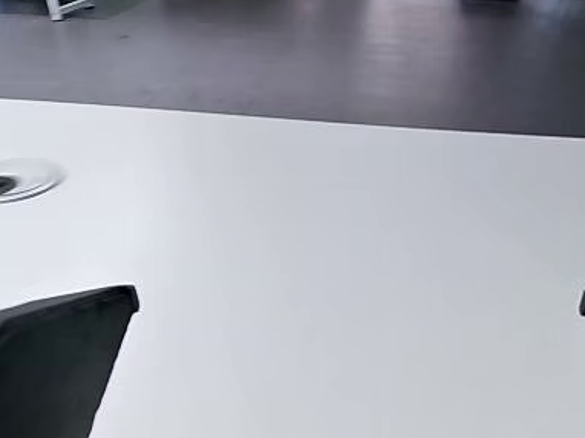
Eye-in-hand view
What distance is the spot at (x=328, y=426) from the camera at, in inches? about 6.9 in
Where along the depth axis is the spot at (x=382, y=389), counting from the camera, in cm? about 18.8 cm
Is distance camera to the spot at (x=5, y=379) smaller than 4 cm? nope
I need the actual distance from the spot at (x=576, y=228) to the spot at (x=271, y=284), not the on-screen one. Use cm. about 20.9 cm
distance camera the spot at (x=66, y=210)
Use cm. about 31.9 cm
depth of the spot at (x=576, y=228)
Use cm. about 29.2 cm
